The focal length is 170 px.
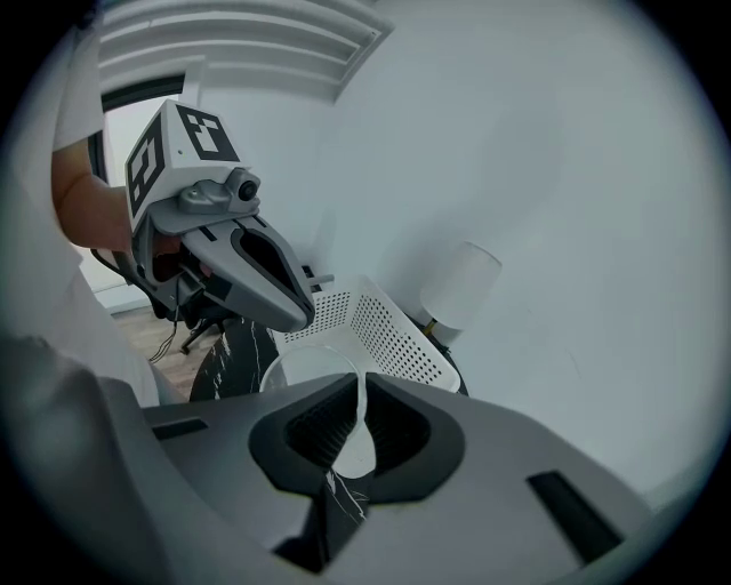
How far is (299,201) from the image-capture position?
1276 millimetres

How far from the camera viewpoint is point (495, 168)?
1.156 feet

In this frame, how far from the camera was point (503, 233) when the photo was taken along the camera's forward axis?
0.388 metres

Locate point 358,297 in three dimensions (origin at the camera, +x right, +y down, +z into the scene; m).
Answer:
(-0.026, 0.020, 0.492)

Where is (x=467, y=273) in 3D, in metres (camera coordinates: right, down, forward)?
(0.215, -0.036, 0.338)

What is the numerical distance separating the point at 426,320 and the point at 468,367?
0.228 meters

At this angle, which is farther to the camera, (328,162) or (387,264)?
(328,162)

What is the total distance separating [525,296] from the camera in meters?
0.363

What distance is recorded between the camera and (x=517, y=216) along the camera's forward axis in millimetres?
345

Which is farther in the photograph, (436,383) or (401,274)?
(401,274)

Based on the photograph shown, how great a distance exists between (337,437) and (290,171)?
1.521 meters

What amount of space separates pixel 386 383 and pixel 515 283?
0.492 m

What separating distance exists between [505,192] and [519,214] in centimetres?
7.0

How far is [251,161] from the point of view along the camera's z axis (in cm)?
91.2

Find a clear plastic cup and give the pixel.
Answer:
(315, 371)

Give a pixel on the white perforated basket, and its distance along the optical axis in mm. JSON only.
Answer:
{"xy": [383, 333], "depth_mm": 425}

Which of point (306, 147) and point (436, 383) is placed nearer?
point (436, 383)

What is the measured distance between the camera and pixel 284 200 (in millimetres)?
1210

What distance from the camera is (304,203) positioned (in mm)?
1303
